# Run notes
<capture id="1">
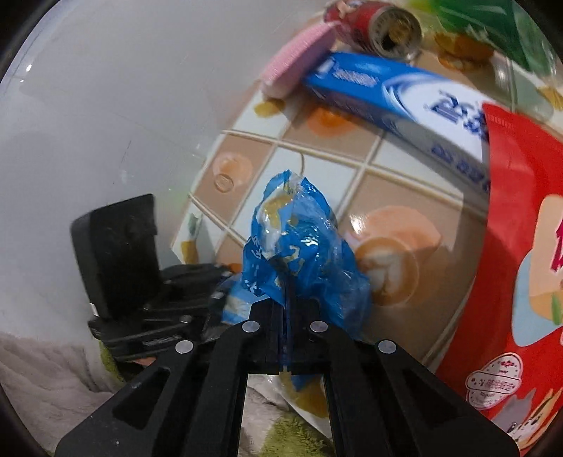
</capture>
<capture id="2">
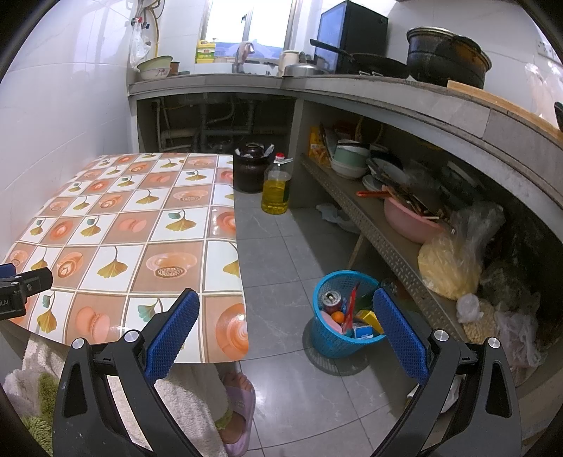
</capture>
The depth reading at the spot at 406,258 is 51 cm.
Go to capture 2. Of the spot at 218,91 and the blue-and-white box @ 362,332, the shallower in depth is the blue-and-white box @ 362,332.
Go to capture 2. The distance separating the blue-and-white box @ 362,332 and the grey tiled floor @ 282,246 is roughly 62 cm.
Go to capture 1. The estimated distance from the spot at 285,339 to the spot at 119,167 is 30 cm.
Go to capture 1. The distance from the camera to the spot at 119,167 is 22 cm.
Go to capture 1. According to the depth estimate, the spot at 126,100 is 18 cm from the camera.
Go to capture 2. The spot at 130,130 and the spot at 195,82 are 49 cm apart.
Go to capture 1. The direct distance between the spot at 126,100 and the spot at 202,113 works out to 12 cm.
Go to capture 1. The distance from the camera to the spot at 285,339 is 8 cm.
